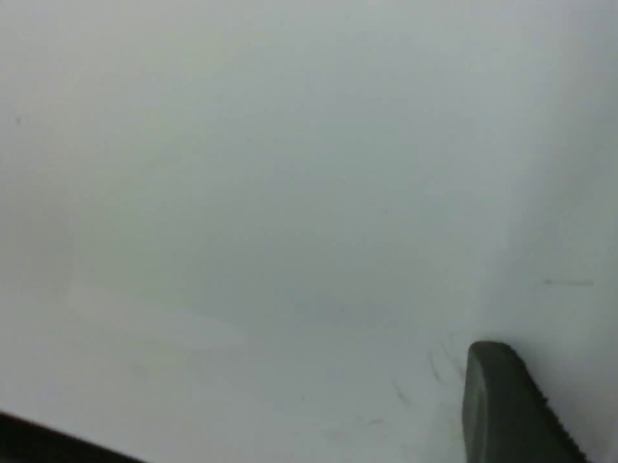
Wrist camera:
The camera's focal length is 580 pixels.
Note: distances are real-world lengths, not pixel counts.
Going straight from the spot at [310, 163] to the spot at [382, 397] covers 2 inches.
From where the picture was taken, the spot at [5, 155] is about 6 inches away.
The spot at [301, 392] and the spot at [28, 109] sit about 4 inches from each other.
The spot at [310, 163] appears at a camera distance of 5 inches.
